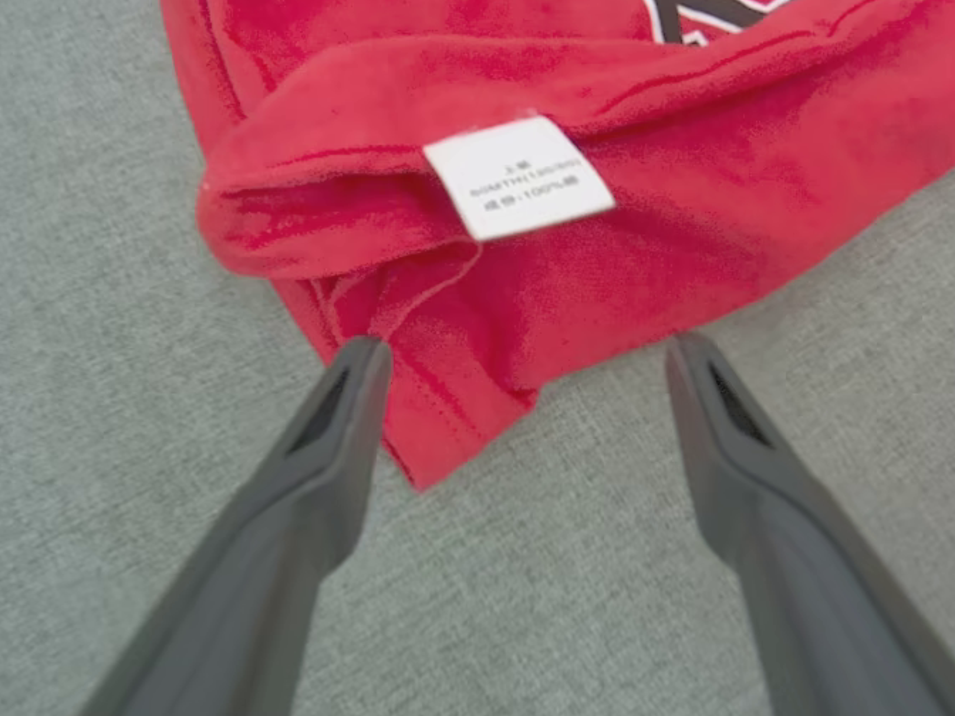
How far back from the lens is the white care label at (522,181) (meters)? 0.130 m
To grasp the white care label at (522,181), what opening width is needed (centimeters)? 2.7 cm
